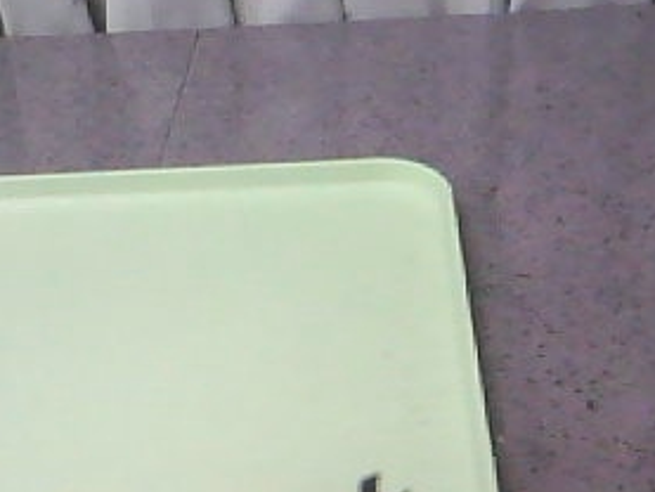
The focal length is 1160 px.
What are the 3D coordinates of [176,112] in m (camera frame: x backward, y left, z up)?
(-0.643, 0.083, 0.073)

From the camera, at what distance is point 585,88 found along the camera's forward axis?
2.077ft

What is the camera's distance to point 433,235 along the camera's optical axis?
1.685 ft

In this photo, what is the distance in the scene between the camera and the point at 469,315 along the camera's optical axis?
0.447m

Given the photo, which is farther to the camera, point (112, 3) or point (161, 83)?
point (112, 3)

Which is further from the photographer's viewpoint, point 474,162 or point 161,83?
point 161,83

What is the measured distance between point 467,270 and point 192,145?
0.594ft

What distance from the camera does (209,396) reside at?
1.424 feet

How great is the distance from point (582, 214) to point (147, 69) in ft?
0.948

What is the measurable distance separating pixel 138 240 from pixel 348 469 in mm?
175

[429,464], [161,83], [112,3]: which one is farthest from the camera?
[112,3]

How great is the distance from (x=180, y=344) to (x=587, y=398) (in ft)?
0.519

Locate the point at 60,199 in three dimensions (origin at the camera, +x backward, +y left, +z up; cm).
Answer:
(-55.6, 12.7, 2.2)

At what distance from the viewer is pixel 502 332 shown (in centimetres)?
46.0

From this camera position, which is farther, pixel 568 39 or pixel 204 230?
pixel 568 39

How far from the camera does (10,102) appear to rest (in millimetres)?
664

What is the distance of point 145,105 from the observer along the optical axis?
0.651m

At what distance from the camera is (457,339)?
1.473 ft

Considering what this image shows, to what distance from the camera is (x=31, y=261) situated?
51.1 centimetres

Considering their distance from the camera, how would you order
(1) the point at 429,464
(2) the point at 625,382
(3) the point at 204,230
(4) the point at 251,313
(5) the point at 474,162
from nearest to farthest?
(1) the point at 429,464 → (2) the point at 625,382 → (4) the point at 251,313 → (3) the point at 204,230 → (5) the point at 474,162

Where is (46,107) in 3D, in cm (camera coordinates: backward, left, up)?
(-65.6, 15.7, 7.7)

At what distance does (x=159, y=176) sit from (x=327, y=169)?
3.16 inches

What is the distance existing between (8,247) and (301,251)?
13.2 cm
